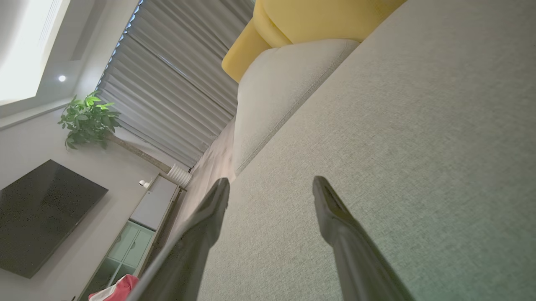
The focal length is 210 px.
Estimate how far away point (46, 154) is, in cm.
240.9
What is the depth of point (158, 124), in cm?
383.3
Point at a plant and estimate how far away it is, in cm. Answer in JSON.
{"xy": [90, 121], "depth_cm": 277.5}
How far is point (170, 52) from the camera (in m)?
3.281
